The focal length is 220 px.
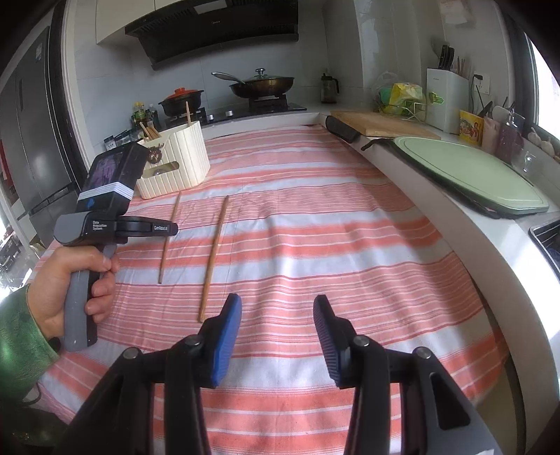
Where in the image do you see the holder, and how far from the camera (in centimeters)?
(175,165), 37.7 centimeters

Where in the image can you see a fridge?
[32, 140]

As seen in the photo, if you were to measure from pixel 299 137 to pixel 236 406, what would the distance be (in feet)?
2.193

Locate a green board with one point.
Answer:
(469, 175)

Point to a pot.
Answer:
[180,102]

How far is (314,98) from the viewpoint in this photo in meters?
1.121

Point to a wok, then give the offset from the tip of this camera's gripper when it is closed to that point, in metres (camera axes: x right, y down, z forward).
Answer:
(263,84), offset (-0.060, -0.733, 0.636)

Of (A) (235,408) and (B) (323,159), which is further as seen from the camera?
(B) (323,159)

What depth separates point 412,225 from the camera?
24.8 centimetres

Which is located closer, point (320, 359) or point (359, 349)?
point (359, 349)

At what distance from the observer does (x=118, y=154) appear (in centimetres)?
16.5

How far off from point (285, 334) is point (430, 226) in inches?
9.33

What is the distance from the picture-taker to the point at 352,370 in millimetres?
66

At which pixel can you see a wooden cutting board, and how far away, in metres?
(382, 128), 0.386 metres

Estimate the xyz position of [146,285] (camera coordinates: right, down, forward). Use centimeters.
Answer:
(-15.7, 5.3, 22.4)

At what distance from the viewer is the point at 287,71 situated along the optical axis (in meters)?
1.004

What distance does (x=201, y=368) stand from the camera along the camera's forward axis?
66 mm

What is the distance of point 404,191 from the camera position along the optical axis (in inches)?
11.42

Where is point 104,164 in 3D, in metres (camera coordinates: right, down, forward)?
(-0.184, -0.083, 0.165)

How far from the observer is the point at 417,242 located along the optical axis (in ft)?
0.736

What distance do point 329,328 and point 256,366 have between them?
90mm

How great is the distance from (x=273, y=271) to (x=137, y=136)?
1213 millimetres
